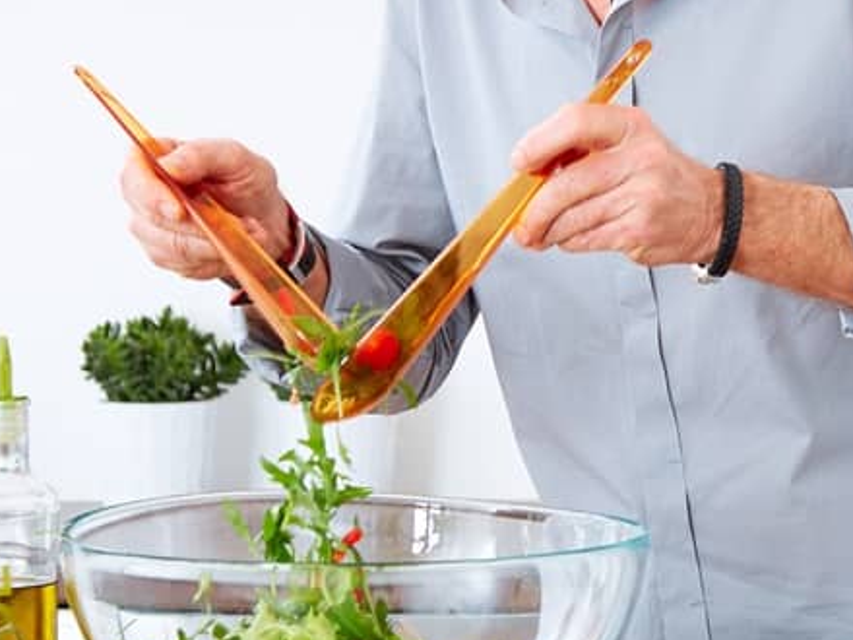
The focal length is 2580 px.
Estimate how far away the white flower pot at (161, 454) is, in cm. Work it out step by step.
Opposite edges: (94, 452), (248, 443)
True span: about 17.6 cm
Span in the image = sqrt((248 - 94)^2 + (452 - 443)^2) = 154 px
Depth = focal length * true span / span in the image = 2580 * 17.6 / 154 = 294.9 cm
